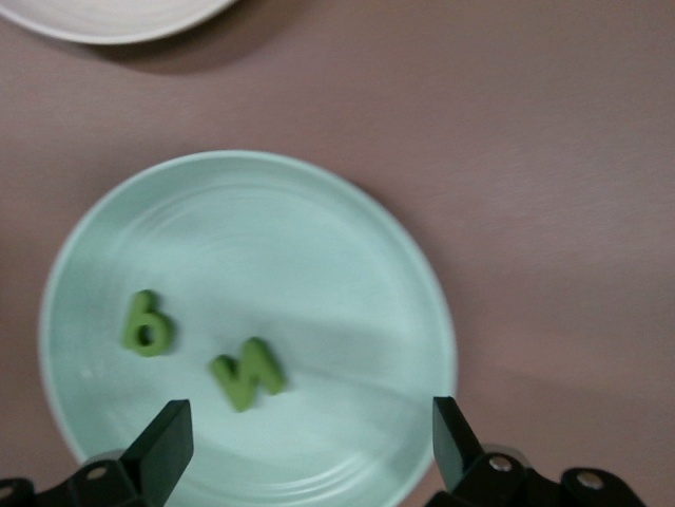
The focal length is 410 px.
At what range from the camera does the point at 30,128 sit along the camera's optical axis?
0.693 ft

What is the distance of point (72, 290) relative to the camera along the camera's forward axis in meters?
0.20

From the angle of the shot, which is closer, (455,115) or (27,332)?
(455,115)

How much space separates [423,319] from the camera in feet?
0.62

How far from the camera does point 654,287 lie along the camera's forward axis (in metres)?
0.19

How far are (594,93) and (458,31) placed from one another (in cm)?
6.8

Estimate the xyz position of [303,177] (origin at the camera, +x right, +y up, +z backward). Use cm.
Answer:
(-1.6, 3.4, -18.0)

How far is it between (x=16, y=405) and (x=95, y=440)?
0.223 ft

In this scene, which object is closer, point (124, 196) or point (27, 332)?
point (124, 196)

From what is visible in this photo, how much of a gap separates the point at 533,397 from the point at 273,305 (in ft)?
0.46

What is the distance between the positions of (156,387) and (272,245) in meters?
0.10

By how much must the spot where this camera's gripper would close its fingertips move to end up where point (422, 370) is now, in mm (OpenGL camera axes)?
(50, 5, -32)

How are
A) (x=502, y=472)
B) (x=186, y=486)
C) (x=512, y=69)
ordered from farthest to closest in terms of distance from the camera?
(x=186, y=486) > (x=512, y=69) > (x=502, y=472)

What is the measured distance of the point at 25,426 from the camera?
0.24 metres

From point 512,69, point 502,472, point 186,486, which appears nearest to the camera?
point 502,472

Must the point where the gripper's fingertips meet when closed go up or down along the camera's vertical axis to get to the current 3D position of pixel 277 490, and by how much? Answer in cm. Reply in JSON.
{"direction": "down", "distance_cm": 6.5}

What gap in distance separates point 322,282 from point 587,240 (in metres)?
0.13

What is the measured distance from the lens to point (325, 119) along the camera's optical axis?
0.20m

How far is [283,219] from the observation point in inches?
7.77

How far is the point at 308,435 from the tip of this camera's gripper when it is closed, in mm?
61

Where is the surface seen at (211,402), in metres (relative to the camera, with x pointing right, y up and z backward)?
(-0.069, -0.079, -0.217)

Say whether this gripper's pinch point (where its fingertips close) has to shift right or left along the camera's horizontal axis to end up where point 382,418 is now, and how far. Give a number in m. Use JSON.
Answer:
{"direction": "right", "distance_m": 0.032}

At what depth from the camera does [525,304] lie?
0.20 metres

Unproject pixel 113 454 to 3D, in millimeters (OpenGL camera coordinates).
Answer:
(-117, -103, -210)

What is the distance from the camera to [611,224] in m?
0.19

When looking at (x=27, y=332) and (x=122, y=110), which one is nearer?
(x=122, y=110)
